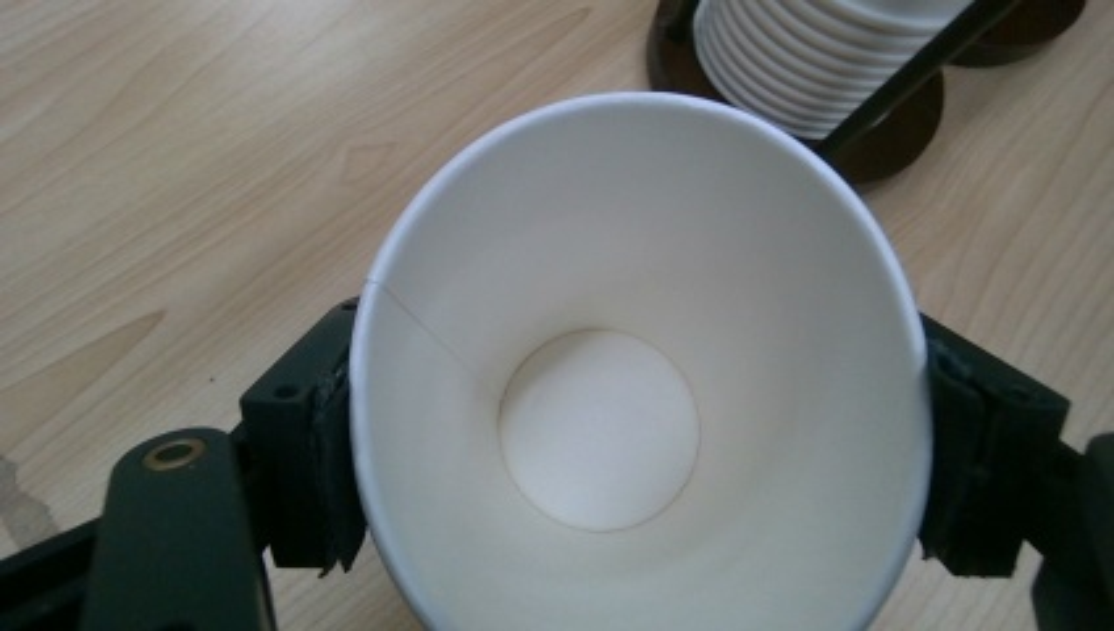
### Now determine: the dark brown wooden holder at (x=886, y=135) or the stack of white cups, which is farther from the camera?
dark brown wooden holder

